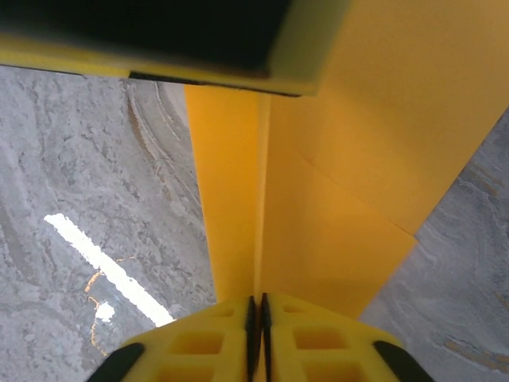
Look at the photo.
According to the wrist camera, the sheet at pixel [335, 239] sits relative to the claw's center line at 1.4 centimetres up.
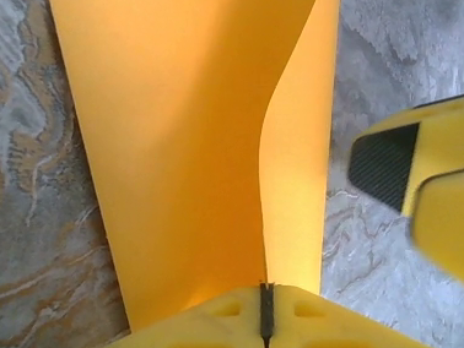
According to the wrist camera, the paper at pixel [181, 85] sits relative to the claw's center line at 4.0 centimetres up.
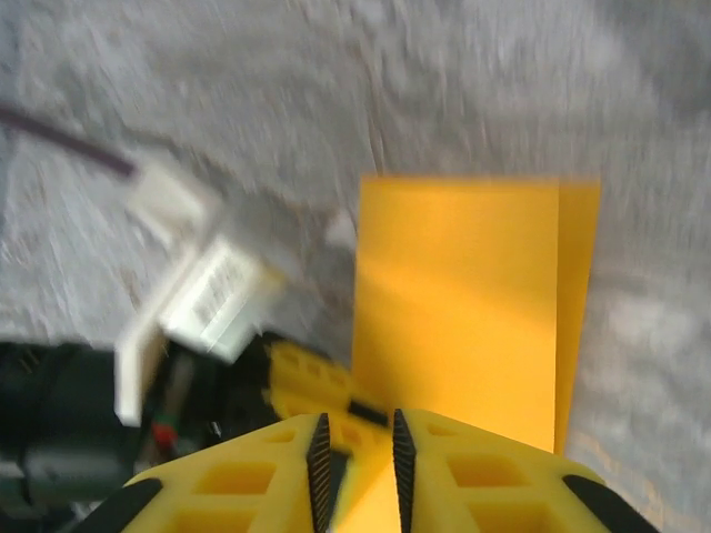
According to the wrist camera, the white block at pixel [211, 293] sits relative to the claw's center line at 1.3 centimetres up.
